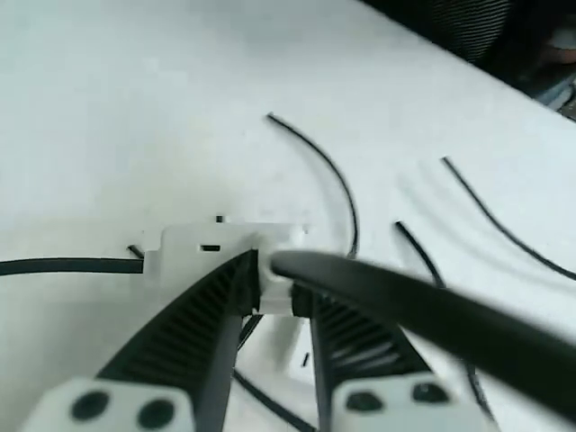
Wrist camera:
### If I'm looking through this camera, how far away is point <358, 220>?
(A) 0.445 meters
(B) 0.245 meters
B

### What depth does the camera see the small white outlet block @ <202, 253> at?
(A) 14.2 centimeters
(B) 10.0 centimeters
A

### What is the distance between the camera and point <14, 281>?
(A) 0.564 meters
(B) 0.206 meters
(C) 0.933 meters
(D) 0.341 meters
B

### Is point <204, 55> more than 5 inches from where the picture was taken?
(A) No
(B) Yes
B

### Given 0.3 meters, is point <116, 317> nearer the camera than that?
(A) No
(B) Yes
B

